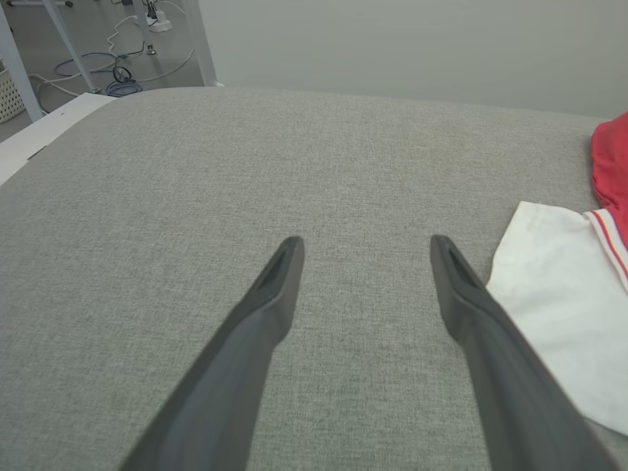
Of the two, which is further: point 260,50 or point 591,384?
point 260,50

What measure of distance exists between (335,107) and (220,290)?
0.23 meters

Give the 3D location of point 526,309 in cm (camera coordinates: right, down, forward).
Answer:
(12.3, 4.3, 17.3)

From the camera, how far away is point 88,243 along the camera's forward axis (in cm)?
22.8

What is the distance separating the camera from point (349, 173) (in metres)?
0.26

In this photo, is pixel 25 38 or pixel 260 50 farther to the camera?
pixel 25 38

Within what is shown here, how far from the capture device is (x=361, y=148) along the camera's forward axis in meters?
0.28

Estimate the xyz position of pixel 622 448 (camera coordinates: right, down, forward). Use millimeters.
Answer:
(145, 102, 131)

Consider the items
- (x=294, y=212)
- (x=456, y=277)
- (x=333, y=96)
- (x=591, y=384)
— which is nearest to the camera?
(x=456, y=277)

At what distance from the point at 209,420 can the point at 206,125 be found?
30.5 cm

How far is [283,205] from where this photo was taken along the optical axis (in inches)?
9.28

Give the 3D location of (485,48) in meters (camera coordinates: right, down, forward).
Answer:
(0.289, -0.318, 0.495)

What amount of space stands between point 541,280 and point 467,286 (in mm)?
150

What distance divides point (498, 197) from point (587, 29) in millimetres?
473

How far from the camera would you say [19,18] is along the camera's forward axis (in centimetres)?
177.0

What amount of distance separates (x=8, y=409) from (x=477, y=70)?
67.9 cm

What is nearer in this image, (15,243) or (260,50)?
(15,243)

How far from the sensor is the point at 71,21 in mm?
1689

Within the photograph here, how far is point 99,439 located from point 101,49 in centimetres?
172.4

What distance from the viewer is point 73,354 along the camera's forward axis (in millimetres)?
179

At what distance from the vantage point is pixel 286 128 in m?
0.30

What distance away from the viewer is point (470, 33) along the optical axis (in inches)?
19.01

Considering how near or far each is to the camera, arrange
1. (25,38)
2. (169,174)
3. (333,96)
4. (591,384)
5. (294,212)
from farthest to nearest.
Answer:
(25,38) > (333,96) > (169,174) > (294,212) > (591,384)
